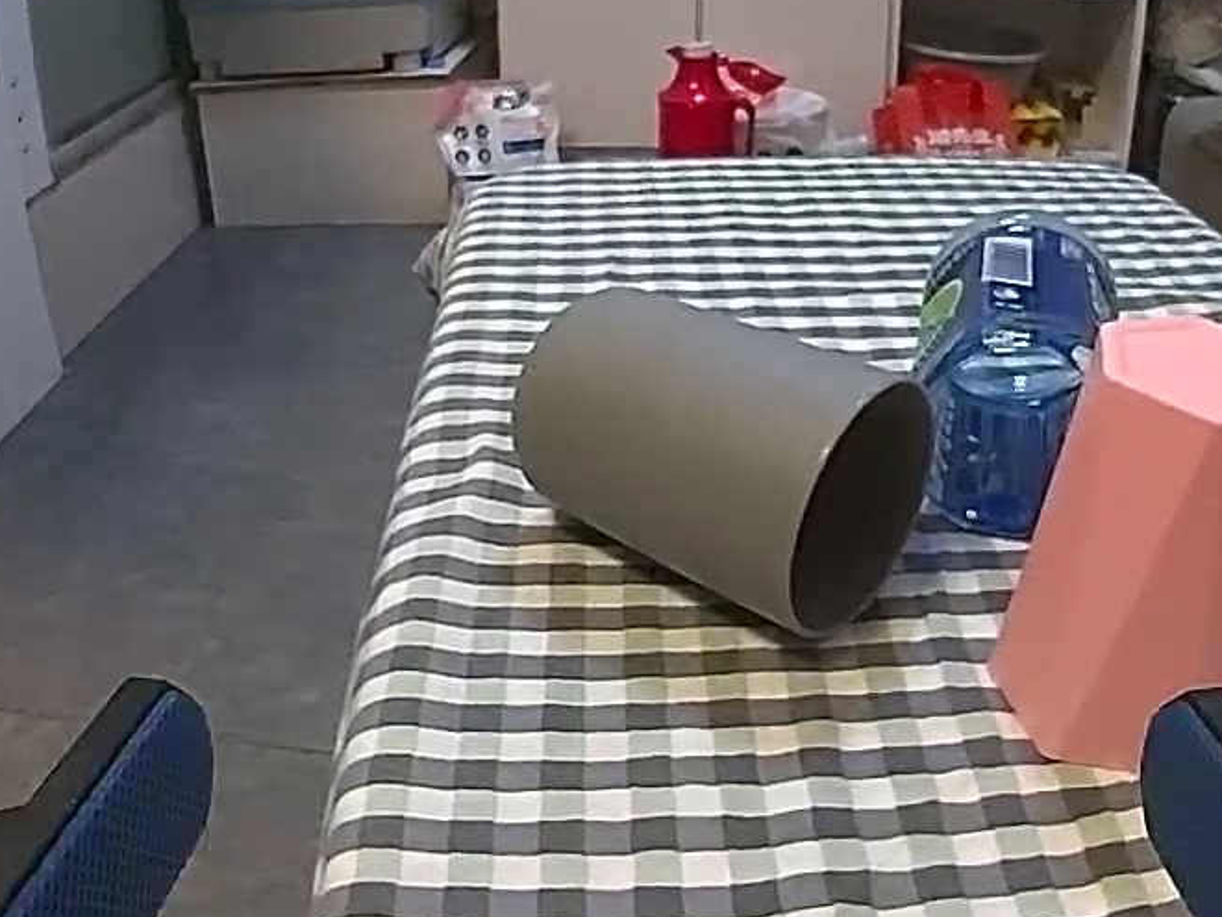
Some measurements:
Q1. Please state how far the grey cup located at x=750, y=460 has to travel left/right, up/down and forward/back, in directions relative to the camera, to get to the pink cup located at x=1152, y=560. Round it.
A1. 8 centimetres to the right; 2 centimetres down; 4 centimetres back

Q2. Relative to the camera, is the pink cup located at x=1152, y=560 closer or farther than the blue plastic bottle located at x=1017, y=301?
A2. closer

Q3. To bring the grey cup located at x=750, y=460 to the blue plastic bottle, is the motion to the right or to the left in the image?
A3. right

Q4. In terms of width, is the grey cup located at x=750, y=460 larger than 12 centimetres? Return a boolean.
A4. false

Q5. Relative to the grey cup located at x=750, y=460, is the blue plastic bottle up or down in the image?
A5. up

